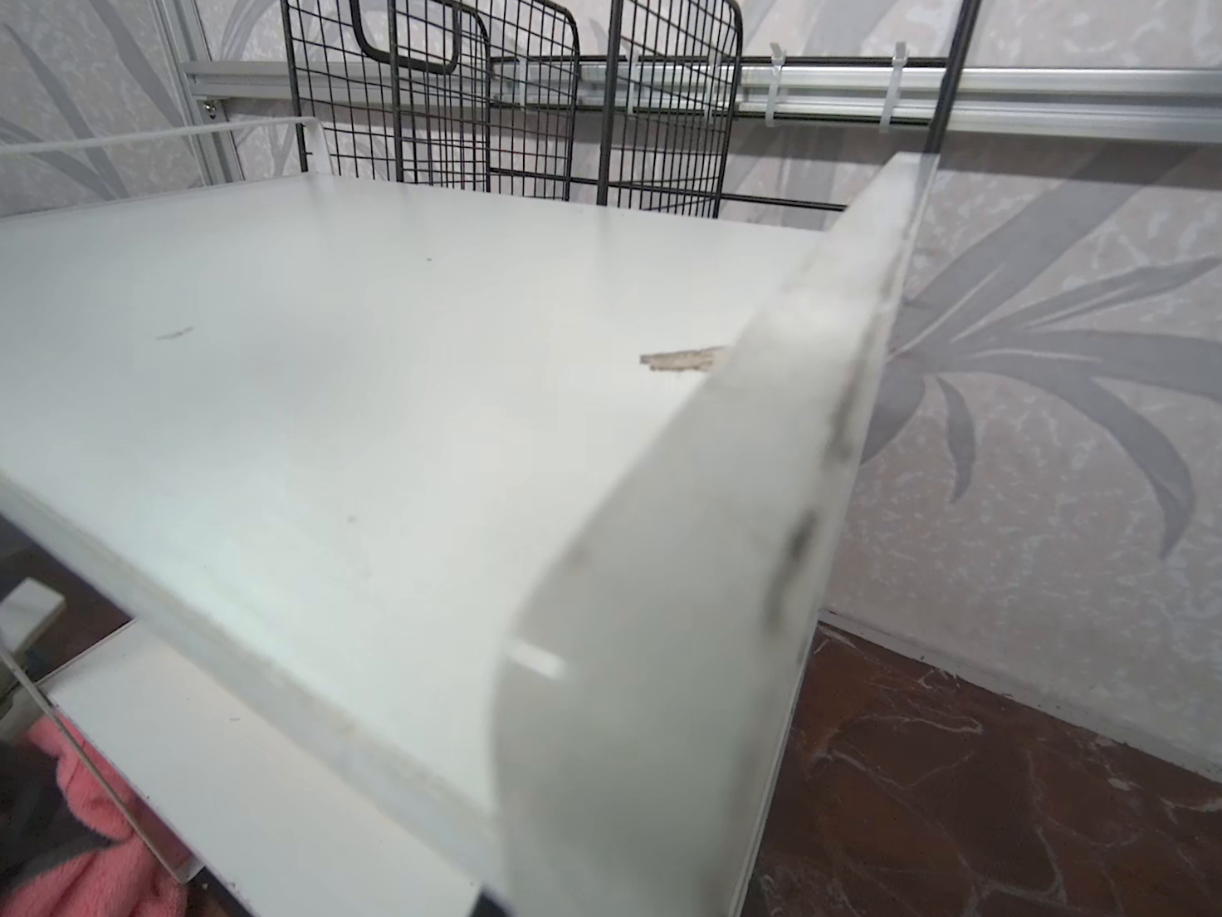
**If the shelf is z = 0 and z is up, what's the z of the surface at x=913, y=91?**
0.6 in

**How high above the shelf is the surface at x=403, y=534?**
0.0 in

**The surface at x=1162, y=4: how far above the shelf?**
1.9 in

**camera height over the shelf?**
1.5 in

